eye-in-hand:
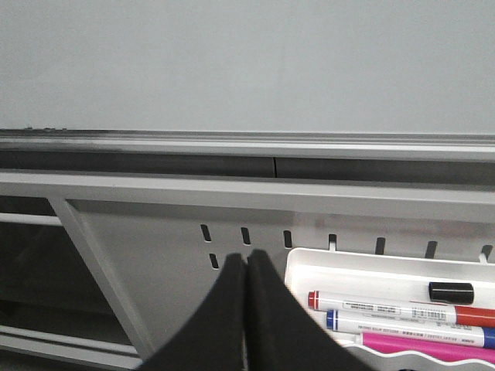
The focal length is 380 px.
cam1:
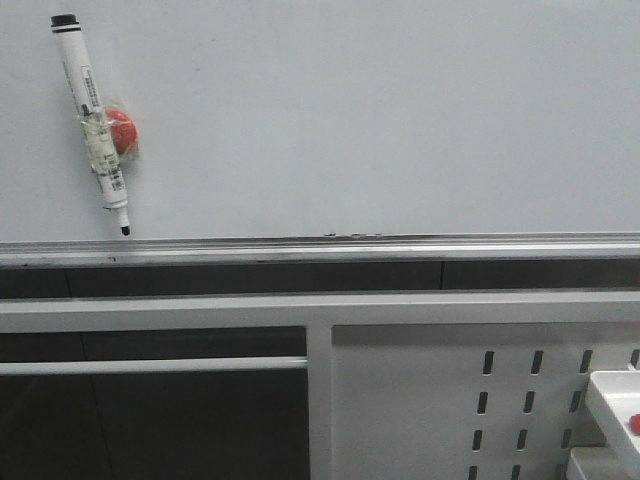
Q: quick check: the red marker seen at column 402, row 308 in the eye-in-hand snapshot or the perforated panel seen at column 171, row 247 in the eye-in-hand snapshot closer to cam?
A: The closer one is the red marker.
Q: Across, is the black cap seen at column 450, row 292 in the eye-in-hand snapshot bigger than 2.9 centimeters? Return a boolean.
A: False
